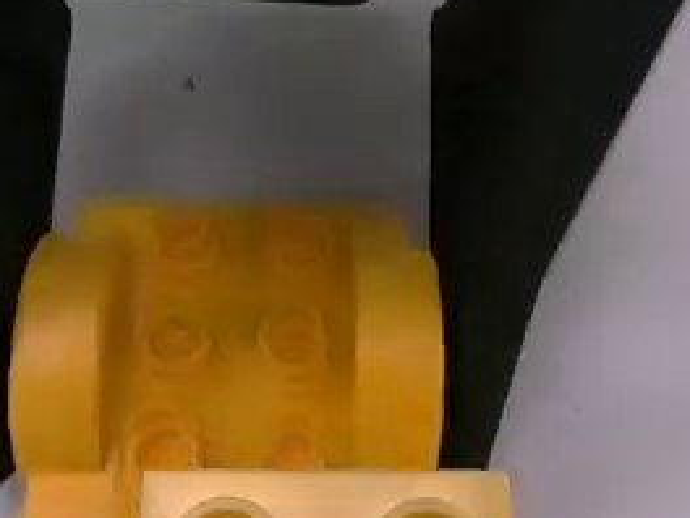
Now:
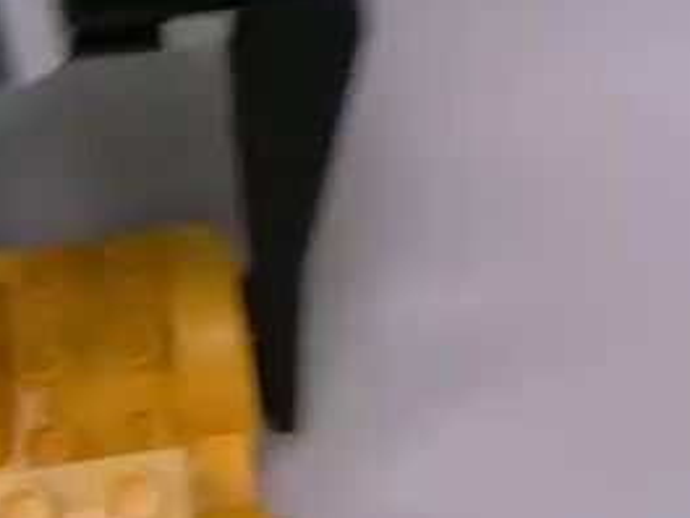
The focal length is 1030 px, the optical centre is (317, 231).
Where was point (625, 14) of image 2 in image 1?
out of view
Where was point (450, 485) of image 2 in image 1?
out of view
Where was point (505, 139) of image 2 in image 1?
out of view
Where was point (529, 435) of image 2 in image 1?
out of view
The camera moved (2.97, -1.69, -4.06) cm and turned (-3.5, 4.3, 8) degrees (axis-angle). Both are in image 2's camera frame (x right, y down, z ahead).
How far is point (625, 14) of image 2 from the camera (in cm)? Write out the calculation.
In image 1: out of view, so can't triangulate
Depth by eye ≈ 24.6 cm
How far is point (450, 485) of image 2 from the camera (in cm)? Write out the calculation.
In image 1: out of view, so can't triangulate
Depth by eye ≈ 19.6 cm
